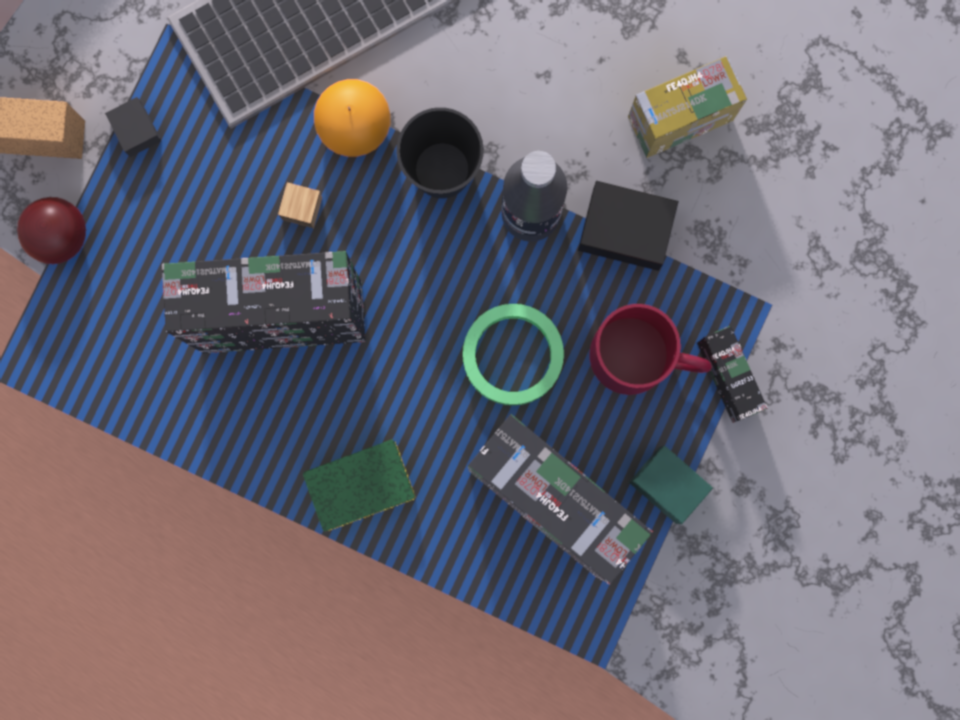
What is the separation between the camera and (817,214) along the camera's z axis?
1773 millimetres

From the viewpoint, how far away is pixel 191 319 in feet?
5.086

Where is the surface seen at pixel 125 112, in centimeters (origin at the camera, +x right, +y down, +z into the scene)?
(-35.4, -24.7, 175.3)

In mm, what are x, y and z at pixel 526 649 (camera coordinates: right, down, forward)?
(63, 390, 2363)

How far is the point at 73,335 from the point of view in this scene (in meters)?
1.761

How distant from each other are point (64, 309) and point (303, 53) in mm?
353

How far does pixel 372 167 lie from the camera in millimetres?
1776

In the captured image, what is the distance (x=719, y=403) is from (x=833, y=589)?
21.5 cm

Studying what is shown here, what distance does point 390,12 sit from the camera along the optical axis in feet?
5.827

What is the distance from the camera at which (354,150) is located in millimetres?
1728

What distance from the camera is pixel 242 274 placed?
1.554 m

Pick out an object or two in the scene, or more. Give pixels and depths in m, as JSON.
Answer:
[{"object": "block", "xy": [133, 127], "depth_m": 1.751}, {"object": "box", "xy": [628, 225], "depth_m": 1.725}]

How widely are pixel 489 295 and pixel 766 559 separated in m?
0.381

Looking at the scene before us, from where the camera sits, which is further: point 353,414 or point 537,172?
point 353,414

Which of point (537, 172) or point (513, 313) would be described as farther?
point (513, 313)

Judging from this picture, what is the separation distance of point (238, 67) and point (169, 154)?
0.369 feet

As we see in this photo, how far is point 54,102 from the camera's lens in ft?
5.570

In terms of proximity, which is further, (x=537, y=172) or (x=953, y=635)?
(x=953, y=635)
